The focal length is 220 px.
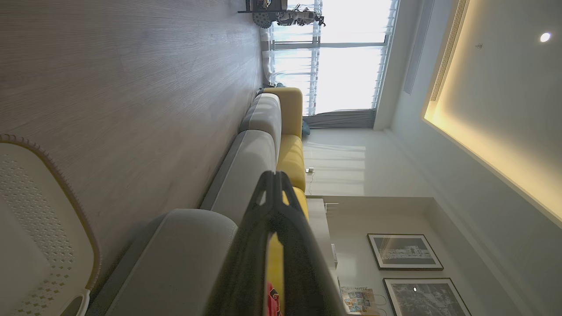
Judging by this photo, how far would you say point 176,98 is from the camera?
0.926 meters

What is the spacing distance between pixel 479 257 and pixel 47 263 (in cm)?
282.2

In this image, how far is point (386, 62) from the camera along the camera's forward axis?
11.892ft

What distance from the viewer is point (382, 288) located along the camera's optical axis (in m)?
1.836

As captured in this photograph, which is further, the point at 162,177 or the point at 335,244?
the point at 335,244

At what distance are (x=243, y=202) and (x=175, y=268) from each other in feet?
1.823

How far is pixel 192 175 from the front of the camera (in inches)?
42.74

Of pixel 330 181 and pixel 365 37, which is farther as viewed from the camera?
pixel 365 37

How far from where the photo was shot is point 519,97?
1.949m

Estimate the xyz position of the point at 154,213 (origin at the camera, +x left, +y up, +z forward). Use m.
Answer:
(0.454, -0.223, 0.780)

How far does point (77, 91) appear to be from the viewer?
0.481m

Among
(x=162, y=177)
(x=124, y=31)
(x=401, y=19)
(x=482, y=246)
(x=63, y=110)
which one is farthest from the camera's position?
(x=401, y=19)

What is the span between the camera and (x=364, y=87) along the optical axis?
3.953 metres

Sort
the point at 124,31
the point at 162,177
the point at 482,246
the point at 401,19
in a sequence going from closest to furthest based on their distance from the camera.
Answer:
1. the point at 124,31
2. the point at 162,177
3. the point at 482,246
4. the point at 401,19

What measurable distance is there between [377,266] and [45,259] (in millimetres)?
2327

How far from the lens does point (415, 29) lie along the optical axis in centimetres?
331.9

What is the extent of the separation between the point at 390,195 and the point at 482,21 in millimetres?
2265

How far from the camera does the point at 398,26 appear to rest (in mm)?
3311

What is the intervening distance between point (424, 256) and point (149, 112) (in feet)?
8.783

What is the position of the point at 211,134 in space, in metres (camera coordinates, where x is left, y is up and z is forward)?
(0.421, 0.105, 1.347)

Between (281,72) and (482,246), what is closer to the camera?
(482,246)

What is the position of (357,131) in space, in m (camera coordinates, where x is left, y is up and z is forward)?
(-1.492, 0.401, 4.153)

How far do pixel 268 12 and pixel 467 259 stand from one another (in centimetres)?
355.8
